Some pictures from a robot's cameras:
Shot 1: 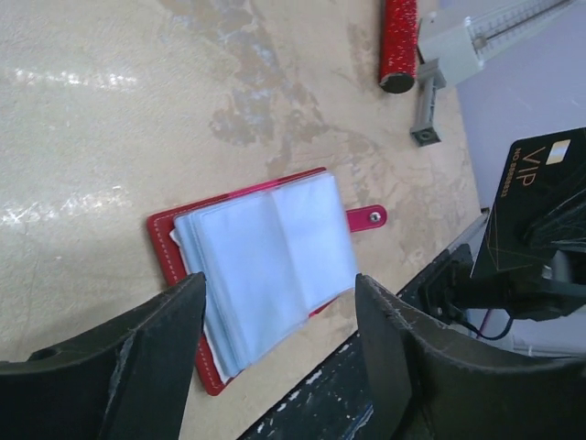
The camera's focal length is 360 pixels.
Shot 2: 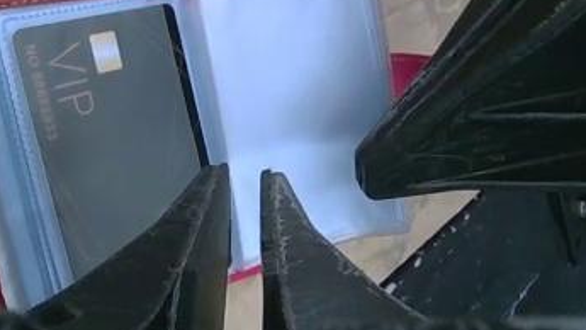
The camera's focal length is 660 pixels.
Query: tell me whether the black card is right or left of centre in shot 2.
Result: Left.
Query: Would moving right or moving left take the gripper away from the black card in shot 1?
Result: Left.
